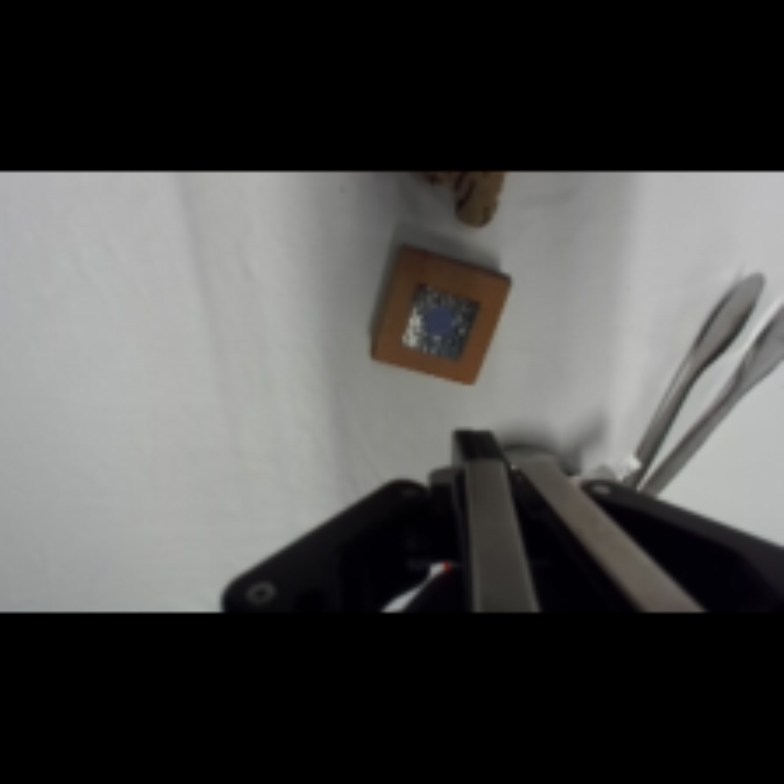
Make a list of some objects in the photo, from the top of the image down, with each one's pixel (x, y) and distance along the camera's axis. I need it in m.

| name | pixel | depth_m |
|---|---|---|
| brown wooden square frame | [414, 267] | 0.317 |
| metal tongs | [726, 323] | 0.374 |

